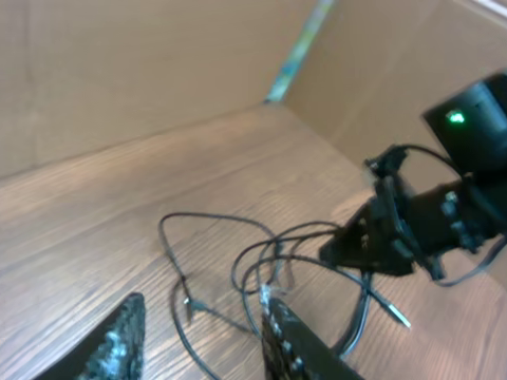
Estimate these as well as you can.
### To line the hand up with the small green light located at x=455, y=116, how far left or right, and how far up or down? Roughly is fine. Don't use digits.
right by eight inches, then up by zero inches

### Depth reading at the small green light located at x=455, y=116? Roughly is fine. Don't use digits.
eleven inches

